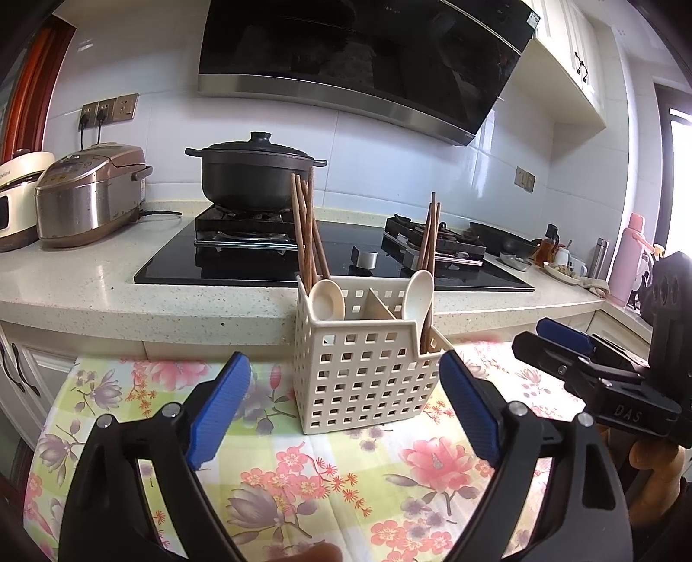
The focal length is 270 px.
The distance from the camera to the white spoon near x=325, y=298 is 24 cm.
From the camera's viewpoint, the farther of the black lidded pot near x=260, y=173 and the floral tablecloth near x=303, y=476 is the black lidded pot.
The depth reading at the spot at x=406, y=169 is 87 cm.
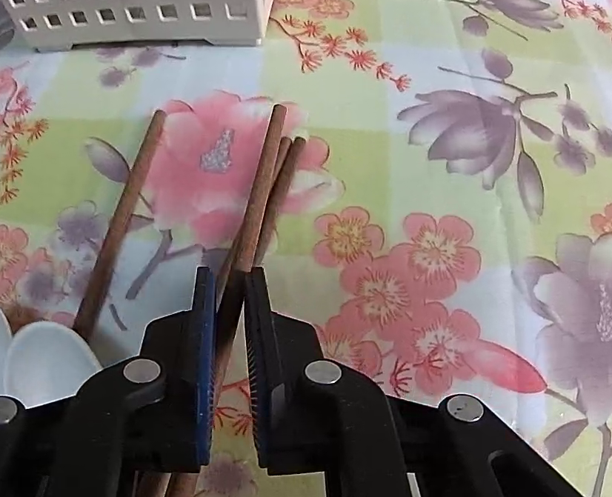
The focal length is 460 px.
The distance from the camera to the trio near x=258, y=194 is 17 cm.
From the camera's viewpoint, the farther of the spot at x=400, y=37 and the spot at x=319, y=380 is the spot at x=400, y=37.
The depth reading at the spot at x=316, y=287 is 15 cm.
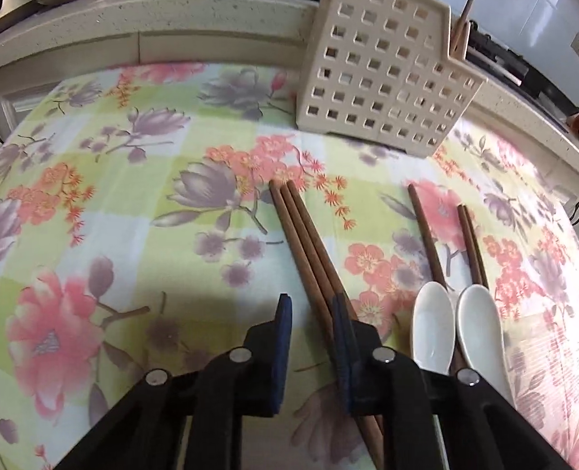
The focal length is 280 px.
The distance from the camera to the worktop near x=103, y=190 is 16 cm.
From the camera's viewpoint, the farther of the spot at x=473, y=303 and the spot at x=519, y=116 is the spot at x=519, y=116.
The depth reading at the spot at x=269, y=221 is 17 cm.
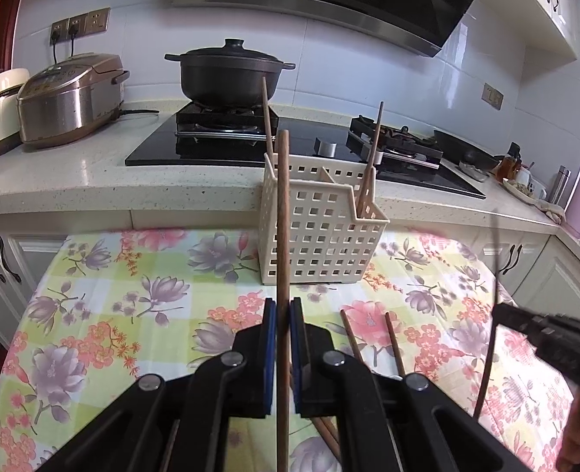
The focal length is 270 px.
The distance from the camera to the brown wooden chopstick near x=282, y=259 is 13 cm.
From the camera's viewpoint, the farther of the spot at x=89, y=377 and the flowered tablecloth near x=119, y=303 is the flowered tablecloth near x=119, y=303.
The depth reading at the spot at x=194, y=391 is 6 cm.
